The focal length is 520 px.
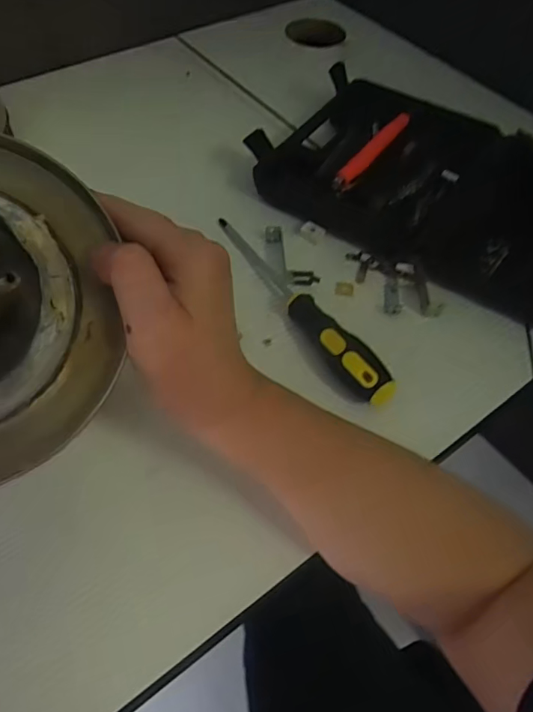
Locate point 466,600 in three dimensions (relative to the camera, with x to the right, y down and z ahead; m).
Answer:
(0.109, 0.133, 0.285)

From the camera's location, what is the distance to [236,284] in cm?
43.3

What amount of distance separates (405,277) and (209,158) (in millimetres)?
237

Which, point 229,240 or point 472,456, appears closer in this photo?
point 229,240

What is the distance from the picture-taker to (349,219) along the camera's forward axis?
0.474 meters

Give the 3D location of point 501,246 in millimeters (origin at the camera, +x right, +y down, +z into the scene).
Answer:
(206, -96, 460)

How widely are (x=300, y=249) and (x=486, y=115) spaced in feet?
0.903

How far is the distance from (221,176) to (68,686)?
0.430 metres

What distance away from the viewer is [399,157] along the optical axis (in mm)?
517

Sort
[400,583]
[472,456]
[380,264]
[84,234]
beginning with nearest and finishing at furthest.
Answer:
[84,234] < [400,583] < [380,264] < [472,456]

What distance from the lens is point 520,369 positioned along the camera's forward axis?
0.398m

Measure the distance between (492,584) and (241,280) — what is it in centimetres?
27.9

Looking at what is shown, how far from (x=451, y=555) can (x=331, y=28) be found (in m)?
0.693

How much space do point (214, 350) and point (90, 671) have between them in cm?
22.2

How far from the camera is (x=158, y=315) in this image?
0.699 feet

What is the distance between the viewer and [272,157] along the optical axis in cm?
49.0

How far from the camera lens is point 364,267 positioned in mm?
451

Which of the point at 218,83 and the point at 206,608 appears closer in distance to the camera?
the point at 206,608

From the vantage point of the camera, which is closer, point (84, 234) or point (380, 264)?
point (84, 234)

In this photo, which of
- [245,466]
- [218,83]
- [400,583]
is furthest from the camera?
[218,83]

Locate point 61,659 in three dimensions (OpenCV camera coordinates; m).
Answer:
(-0.122, 0.179, 0.311)

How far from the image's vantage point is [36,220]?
22.4cm

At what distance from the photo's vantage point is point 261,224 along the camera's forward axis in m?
0.473
